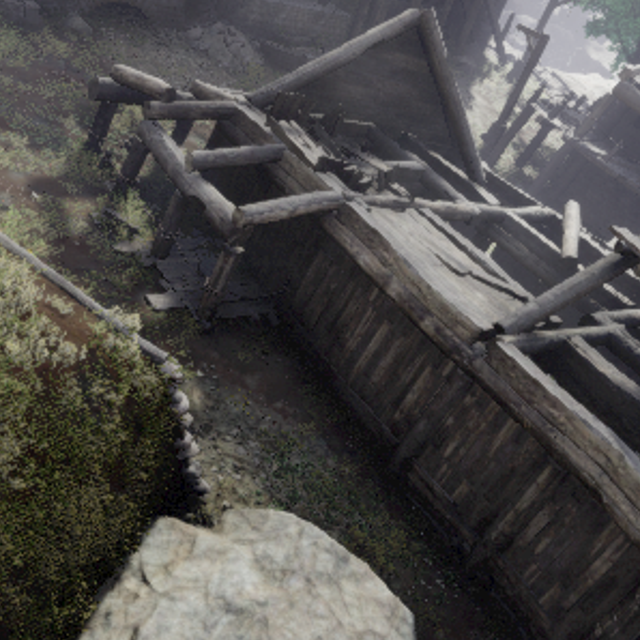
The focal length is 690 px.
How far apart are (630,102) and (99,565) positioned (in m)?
25.9

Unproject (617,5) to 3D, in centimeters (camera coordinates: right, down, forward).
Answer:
(1472, -1524, 3825)

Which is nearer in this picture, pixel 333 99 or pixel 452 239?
pixel 452 239

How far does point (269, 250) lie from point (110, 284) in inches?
152

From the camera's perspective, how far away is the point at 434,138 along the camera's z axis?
912 inches

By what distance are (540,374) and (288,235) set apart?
22.3 feet

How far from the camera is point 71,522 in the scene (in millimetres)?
8147

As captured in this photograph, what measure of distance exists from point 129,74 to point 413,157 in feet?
25.4

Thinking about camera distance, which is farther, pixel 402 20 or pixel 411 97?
pixel 411 97

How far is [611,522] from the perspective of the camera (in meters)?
10.9

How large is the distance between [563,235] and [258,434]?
35.5 ft

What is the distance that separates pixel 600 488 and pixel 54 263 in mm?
11587

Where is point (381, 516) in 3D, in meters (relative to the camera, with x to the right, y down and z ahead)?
(1.16, 3.86, 12.93)

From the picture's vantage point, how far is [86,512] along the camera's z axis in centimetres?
831

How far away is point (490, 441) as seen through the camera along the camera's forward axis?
12.4m

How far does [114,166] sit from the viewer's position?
19.1m

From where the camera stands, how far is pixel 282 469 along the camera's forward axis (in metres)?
12.8

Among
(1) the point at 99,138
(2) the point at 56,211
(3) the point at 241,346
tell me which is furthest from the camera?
(1) the point at 99,138

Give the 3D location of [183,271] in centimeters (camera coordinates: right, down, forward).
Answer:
(-324, -102, 1635)

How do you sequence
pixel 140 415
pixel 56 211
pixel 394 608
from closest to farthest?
1. pixel 140 415
2. pixel 394 608
3. pixel 56 211

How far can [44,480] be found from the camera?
7.74 m

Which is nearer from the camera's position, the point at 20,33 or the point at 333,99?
the point at 333,99

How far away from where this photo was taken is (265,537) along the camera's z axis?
33.7 feet
